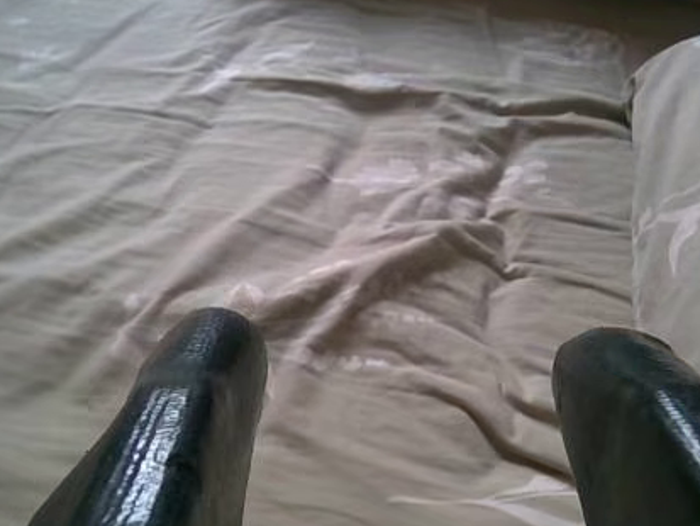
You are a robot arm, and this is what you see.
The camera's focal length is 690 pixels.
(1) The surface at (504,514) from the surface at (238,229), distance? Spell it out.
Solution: Thirty centimetres.
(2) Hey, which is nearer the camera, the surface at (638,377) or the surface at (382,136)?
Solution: The surface at (638,377).
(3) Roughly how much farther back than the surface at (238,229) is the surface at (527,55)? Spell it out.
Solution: Twenty-two centimetres.
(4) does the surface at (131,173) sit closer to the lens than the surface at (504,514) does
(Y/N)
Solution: N.
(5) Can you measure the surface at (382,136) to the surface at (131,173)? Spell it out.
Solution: Twenty-three centimetres.
